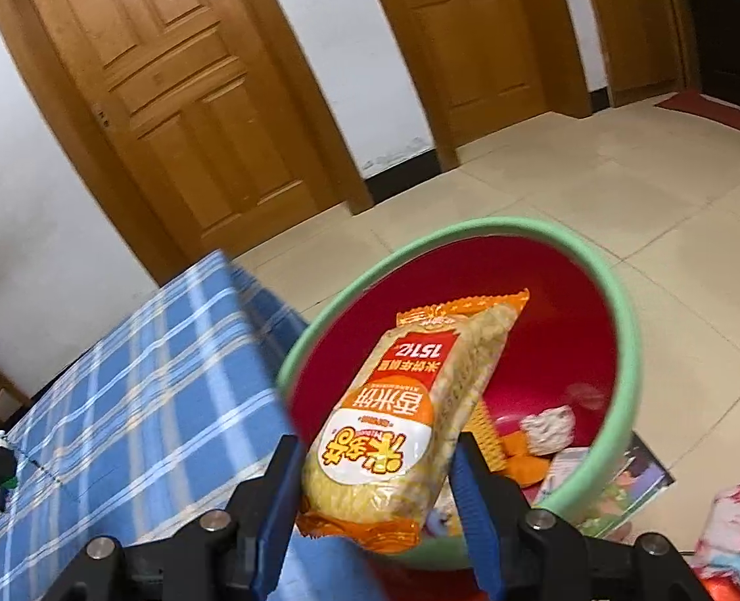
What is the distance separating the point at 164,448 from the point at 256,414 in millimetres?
77

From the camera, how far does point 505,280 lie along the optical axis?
1.038 feet

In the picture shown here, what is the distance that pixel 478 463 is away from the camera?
96 millimetres

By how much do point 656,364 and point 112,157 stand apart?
2007 mm

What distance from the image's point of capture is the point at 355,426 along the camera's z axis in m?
0.112

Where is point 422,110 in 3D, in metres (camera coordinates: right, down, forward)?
(0.217, -0.816, 1.577)

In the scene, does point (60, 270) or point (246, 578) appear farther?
point (60, 270)

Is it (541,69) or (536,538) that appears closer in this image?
(536,538)

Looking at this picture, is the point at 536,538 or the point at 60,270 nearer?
the point at 536,538

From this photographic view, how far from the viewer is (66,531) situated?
20.5 centimetres

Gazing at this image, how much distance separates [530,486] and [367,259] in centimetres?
112.0

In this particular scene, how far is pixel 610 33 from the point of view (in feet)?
5.125

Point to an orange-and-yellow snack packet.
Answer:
(406, 412)

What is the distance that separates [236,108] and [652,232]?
5.378 feet

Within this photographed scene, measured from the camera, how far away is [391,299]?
0.346 metres

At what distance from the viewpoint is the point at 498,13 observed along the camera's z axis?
5.303 ft

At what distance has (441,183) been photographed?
1.676 m

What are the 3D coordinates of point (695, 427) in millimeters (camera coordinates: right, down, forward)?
(628, 224, 559)
